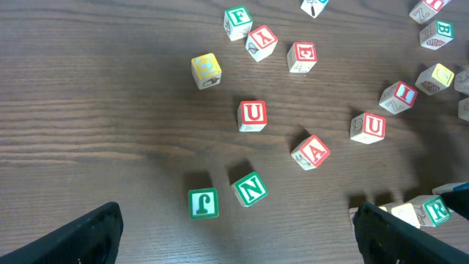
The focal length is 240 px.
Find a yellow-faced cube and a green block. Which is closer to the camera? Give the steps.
Yellow-faced cube: at (206, 66), depth ≈ 29.6 cm
Green block: at (202, 196), depth ≈ 25.3 cm
Depths: 25.3 < 29.6
Closer: green block
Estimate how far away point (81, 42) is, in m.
0.32
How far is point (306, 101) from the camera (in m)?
0.34
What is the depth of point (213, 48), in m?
0.34
